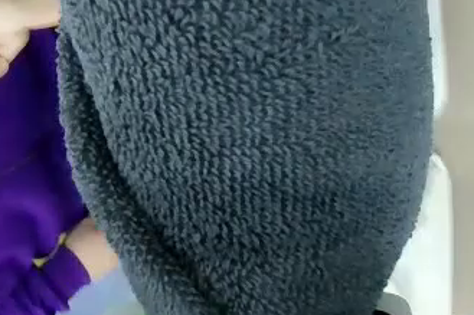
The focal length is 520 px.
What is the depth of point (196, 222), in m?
0.09
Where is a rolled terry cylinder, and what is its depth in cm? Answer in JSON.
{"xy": [244, 117], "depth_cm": 7.9}
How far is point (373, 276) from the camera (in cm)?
9.7
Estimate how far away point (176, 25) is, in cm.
7.4
